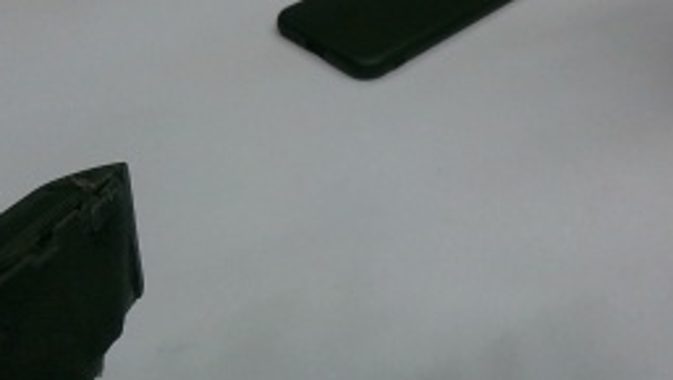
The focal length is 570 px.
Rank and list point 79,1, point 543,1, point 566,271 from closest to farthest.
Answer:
point 566,271 < point 543,1 < point 79,1

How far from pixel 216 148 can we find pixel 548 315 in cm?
15.0

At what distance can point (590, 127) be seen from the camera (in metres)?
0.25

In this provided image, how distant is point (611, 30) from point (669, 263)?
0.523ft

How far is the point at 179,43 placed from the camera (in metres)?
0.31

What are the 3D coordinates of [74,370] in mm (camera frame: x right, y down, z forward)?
(-33, 23, 74)

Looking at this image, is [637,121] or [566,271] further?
[637,121]

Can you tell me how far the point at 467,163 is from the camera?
0.23m

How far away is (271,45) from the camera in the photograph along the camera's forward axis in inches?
12.00

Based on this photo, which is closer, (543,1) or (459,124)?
(459,124)

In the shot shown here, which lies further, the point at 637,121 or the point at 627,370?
the point at 637,121

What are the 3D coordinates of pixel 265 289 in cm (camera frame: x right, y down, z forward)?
(-2.4, 3.4, 19.8)

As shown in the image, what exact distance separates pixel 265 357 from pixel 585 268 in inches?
4.45

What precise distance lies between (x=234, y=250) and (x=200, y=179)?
4.1cm

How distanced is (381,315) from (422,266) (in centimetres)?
2.5

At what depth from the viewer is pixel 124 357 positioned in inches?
7.20

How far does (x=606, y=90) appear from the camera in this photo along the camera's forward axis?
26.6cm

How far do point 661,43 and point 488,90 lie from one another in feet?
0.35

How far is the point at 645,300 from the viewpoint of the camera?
0.19 m

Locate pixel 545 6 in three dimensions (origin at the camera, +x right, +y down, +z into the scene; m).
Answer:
(0.123, -0.107, 0.323)

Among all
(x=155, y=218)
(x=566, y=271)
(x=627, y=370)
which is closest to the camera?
(x=627, y=370)

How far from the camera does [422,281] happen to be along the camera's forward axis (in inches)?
7.74

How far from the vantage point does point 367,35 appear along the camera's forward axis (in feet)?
0.95
